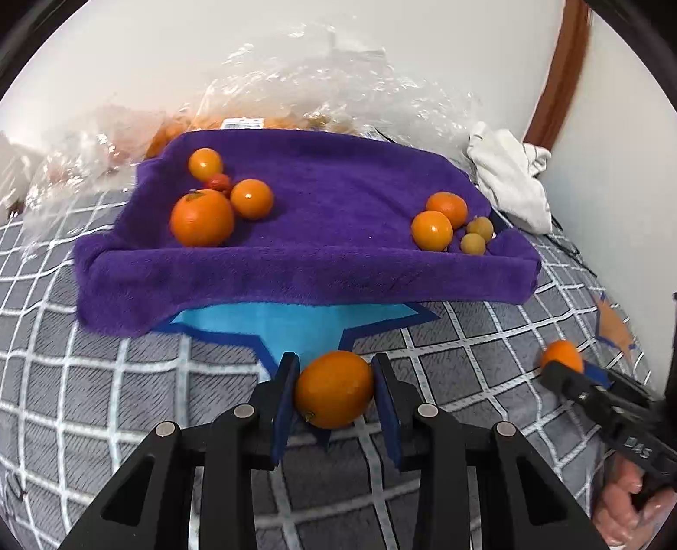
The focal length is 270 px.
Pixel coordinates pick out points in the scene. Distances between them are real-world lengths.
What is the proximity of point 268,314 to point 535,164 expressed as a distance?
0.428m

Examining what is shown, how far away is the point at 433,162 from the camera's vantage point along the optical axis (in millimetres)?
306

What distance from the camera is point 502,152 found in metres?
0.310

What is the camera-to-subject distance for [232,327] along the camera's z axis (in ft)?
0.440

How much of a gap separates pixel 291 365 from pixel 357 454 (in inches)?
2.06

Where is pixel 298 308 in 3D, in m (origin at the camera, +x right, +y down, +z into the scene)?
(-0.023, 0.019, 0.152)

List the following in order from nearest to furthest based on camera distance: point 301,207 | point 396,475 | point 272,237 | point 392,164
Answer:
point 396,475 < point 272,237 < point 301,207 < point 392,164

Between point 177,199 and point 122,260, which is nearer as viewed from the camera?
point 122,260

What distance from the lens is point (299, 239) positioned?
18.7 centimetres

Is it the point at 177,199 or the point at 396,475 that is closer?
the point at 396,475

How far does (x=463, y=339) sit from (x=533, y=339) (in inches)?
3.09

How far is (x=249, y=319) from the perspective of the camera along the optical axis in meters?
0.140

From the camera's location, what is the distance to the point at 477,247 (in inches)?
8.14

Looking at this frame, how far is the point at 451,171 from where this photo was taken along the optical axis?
295 millimetres

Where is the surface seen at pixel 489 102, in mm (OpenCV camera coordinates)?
(321, -374, 414)

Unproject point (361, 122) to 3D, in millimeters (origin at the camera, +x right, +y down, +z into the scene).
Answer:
(32, -209, 322)

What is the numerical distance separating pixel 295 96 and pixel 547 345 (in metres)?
0.425

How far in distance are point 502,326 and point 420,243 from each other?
9.3 cm

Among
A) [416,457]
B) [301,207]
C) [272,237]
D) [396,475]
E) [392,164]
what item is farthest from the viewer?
[392,164]

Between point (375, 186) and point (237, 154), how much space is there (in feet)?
0.489

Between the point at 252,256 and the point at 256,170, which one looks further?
the point at 256,170

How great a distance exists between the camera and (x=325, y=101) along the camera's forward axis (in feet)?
1.096

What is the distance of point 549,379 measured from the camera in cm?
12.8
